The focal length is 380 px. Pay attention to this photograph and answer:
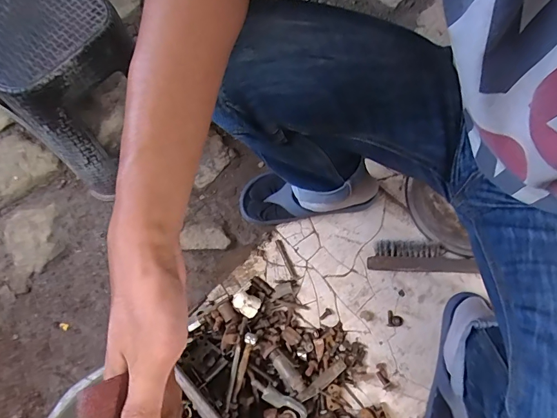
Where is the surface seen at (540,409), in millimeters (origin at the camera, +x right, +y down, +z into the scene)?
(182, 140, 266)

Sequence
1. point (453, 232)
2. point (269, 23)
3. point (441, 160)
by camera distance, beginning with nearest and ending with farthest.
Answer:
1. point (269, 23)
2. point (441, 160)
3. point (453, 232)

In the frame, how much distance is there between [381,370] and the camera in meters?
0.642

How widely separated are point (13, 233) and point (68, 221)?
0.101m

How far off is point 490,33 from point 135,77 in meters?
0.233

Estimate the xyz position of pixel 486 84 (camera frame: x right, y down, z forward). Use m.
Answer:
(0.157, -0.094, 0.289)

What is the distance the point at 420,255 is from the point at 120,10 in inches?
33.31

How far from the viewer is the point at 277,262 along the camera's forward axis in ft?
2.339

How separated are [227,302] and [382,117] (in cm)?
43.8

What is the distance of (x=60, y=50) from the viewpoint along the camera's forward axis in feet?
1.641

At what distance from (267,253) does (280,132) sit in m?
0.382

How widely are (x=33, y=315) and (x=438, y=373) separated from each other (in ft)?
2.377

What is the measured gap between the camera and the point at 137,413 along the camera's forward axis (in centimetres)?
20.2

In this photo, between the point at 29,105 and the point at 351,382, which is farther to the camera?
the point at 351,382

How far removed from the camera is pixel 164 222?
0.245 m

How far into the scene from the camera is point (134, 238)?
0.232 meters

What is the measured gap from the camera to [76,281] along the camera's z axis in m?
0.728

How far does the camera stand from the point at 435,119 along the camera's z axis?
1.393 ft

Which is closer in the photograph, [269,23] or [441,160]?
[269,23]

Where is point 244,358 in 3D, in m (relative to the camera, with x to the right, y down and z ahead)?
(-0.056, 0.248, 0.634)

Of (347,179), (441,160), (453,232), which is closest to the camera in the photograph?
(441,160)

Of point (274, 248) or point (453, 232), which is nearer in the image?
point (453, 232)

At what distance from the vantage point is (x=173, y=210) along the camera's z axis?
0.251m
